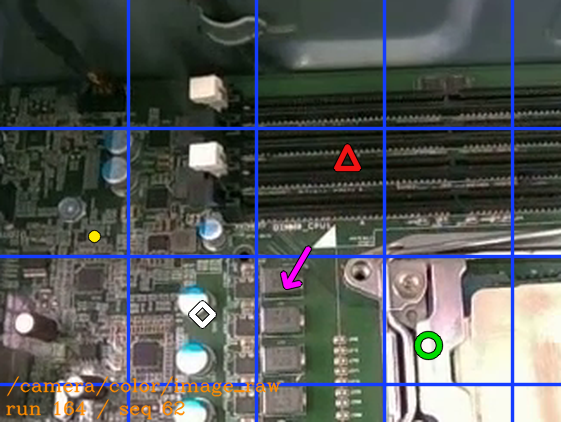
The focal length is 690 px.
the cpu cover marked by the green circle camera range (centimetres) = 17.4
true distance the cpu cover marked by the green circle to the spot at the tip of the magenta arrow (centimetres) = 4.0
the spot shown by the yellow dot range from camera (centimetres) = 19.7
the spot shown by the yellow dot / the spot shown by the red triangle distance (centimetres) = 7.5
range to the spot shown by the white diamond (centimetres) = 18.1
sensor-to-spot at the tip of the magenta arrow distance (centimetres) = 18.2
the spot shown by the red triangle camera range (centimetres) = 19.6
